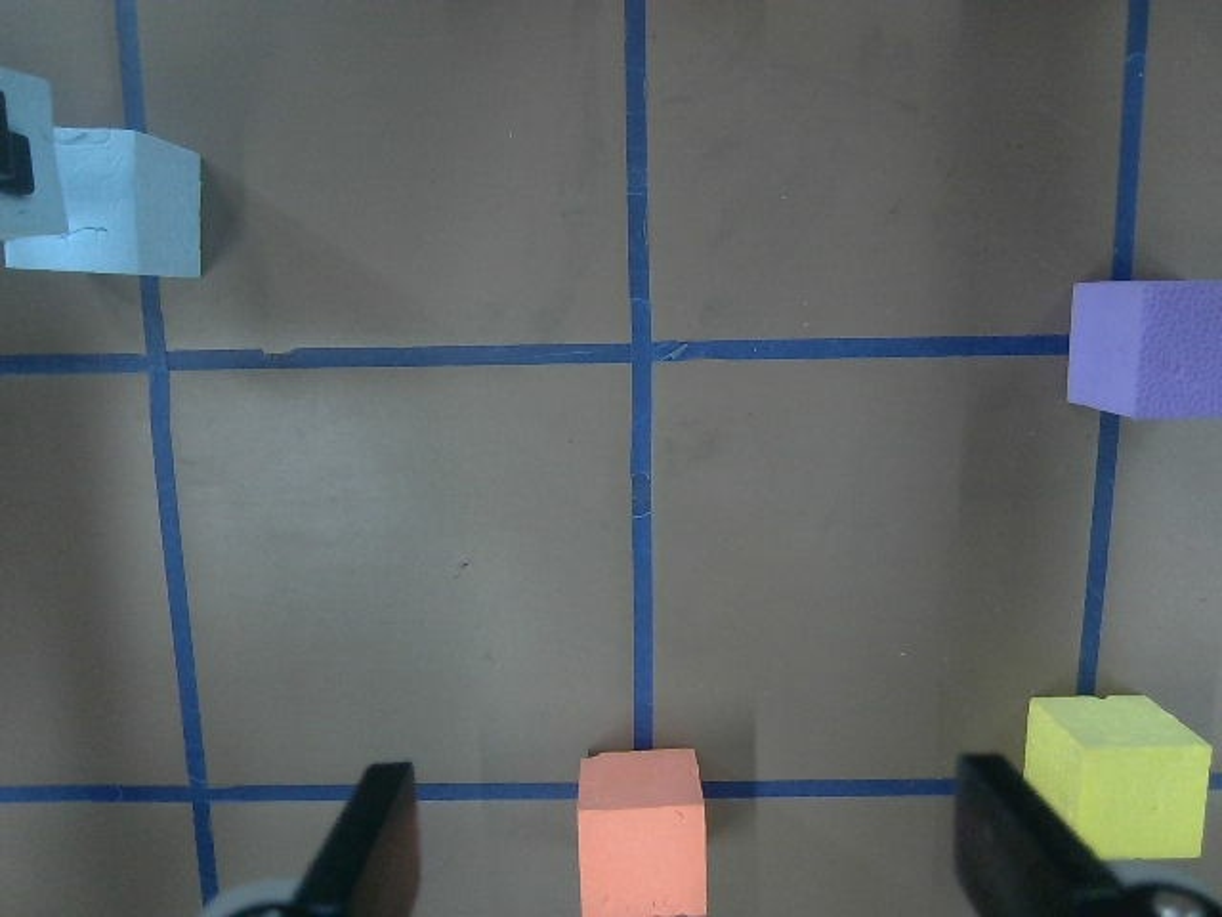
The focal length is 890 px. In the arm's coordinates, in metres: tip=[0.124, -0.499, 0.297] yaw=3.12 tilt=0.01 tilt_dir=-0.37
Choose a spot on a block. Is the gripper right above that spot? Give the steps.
Block: pixel (1117, 765)
Going straight down, the gripper lands at: (646, 508)
Gap right in the picture ≈ 0.220 m
Gap up in the picture ≈ -0.120 m
Picture right, in the arm's axes = (cos(yaw), sin(yaw)) = (cos(3.12), sin(3.12)) = (-1.000, 0.022)
Picture up, in the arm's axes = (-sin(yaw), cos(yaw)) = (-0.022, -1.000)
Move = gap right × picture right + gap up × picture up = 0.220 × (-1.000, 0.022) + (-0.120) × (-0.022, -1.000) = (-0.217, 0.125) m
Goal = tip + move = (0.124, -0.499) + (-0.217, 0.125) = (-0.093, -0.374) m
Distance to move = √((-0.217)² + 0.125²) = 0.250 m
Lined up (within 0.02 m)? 0.250 ≥ 0.02, so no
